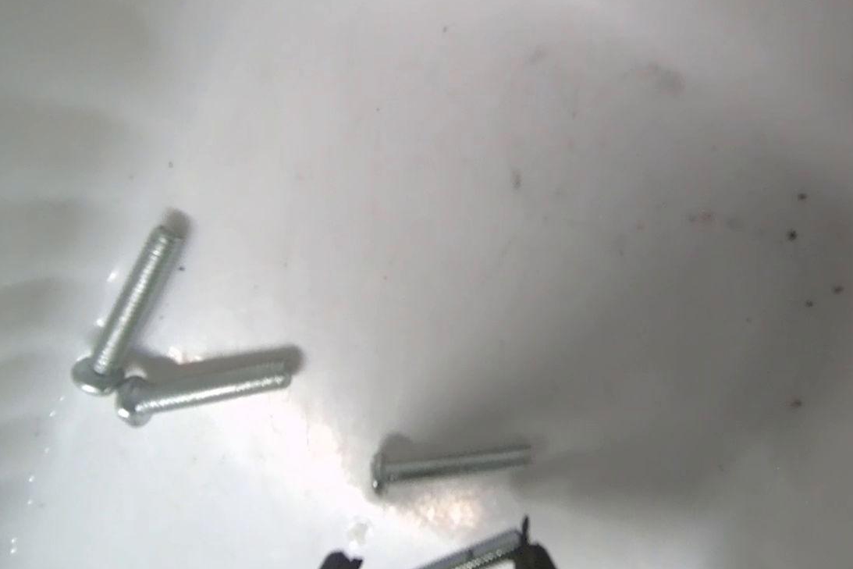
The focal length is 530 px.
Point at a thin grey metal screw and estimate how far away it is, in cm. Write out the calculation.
Position in the image: (99, 368)
Opposite edges: (87, 391), (178, 236)
Apparent size = sqrt((178 - 87)**2 + (391 - 236)**2) = 180 px
Actual size ~ 3.7 cm
Distance = focal length * actual size / apparent size = 530 * 3.7 / 180 = 10.9 cm
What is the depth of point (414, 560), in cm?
11.3
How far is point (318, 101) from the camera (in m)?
0.092
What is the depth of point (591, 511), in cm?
10.8
